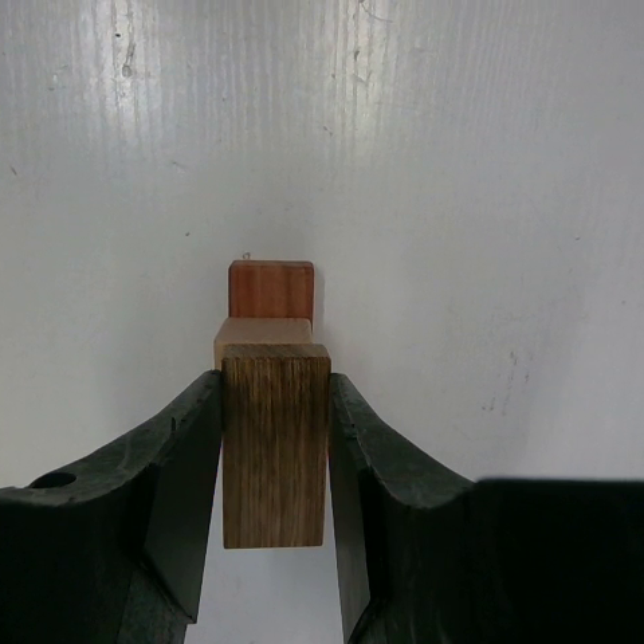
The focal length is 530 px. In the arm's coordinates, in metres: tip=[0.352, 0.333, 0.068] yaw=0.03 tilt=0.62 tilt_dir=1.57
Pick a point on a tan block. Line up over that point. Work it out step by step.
Tan block: pixel (263, 332)
Where the gripper would land: (275, 384)
Offset right in the image: about -0.005 m
Offset up in the image: about 0.010 m
Image right, in the arm's axes = (cos(yaw), sin(yaw)) = (cos(0.03), sin(0.03)) = (1.000, 0.030)
Image up, in the arm's axes = (-sin(yaw), cos(yaw)) = (-0.030, 1.000)
Move = offset right * image right + offset up * image up = -0.005 * (1.000, 0.030) + 0.010 * (-0.030, 1.000) = (-0.005, 0.010) m
Goal = tip + move = (0.352, 0.333) + (-0.005, 0.010) = (0.347, 0.343) m
Distance to move = sqrt((-0.005)^2 + 0.010^2) = 0.011 m
Already lined up (within 0.02 m)? 0.011 < 0.02, so yes
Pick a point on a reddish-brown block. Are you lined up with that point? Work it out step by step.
Reddish-brown block: pixel (271, 287)
Where the gripper would land: (275, 384)
Offset right in the image: about -0.002 m
Offset up in the image: about 0.020 m
Image right, in the arm's axes = (cos(yaw), sin(yaw)) = (cos(0.03), sin(0.03)) = (1.000, 0.030)
Image up, in the arm's axes = (-sin(yaw), cos(yaw)) = (-0.030, 1.000)
Move = offset right * image right + offset up * image up = -0.002 * (1.000, 0.030) + 0.020 * (-0.030, 1.000) = (-0.003, 0.020) m
Goal = tip + move = (0.352, 0.333) + (-0.003, 0.020) = (0.349, 0.353) m
Distance to move = sqrt((-0.003)^2 + 0.020^2) = 0.02022 m
Lined up (within 0.02 m)? 0.02022 >= 0.02, so no
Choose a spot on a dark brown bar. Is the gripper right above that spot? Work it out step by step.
Dark brown bar: pixel (277, 458)
Where the gripper would land: (275, 384)
Offset right in the image: about 0.000 m
Offset up in the image: about -0.019 m
Image right, in the arm's axes = (cos(yaw), sin(yaw)) = (cos(0.03), sin(0.03)) = (1.000, 0.030)
Image up, in the arm's axes = (-sin(yaw), cos(yaw)) = (-0.030, 1.000)
Move = offset right * image right + offset up * image up = 0.000 * (1.000, 0.030) + (-0.019) * (-0.030, 1.000) = (0.001, -0.019) m
Goal = tip + move = (0.352, 0.333) + (0.001, -0.019) = (0.353, 0.314) m
Distance to move = sqrt(0.001^2 + (-0.019)^2) = 0.019 m
Lined up (within 0.02 m)? 0.019 < 0.02, so yes
